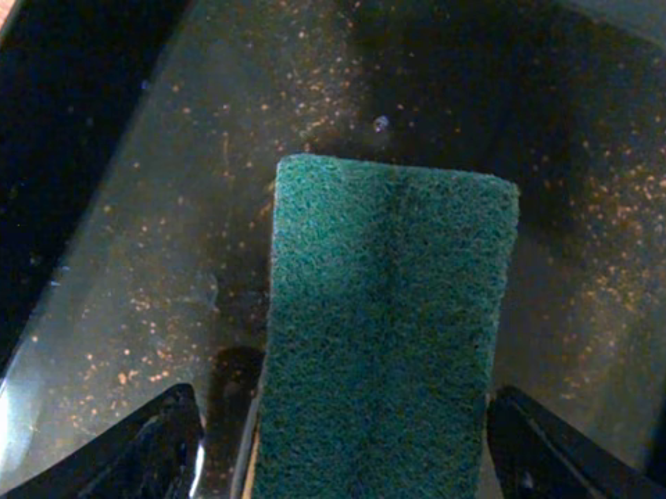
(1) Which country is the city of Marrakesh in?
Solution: Marrakesh is in Morocco.
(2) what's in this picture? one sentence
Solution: A close-up of a green scouring pad or sponge between two black gripper fingertips, over a dark, speckled, shiny surface.
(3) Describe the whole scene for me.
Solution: A dark green, rough-textured rectangular pad, like a scouring sponge, sits upright in the middle of the view. Behind it is a dark, shiny surface speckled with droplets or brownish spots. Two black gripper fingertips come in from the bottom left and bottom right, one on either side of the pad.
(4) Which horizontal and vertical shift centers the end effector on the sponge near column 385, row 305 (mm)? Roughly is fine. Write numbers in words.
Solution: Ten millimetres to the right, then twenty millimetres up.
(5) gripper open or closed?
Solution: Open, fingers apart around the pad.
